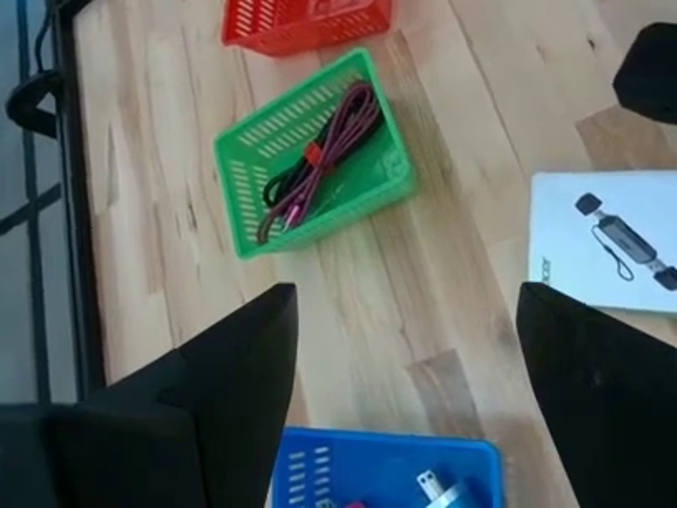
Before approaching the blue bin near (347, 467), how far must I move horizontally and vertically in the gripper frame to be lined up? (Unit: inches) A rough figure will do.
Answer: left by 1 in / down by 10 in
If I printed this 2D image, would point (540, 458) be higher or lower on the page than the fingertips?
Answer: lower
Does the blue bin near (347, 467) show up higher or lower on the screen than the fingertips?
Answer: lower
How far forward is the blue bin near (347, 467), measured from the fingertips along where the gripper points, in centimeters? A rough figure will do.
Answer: approximately 20 cm
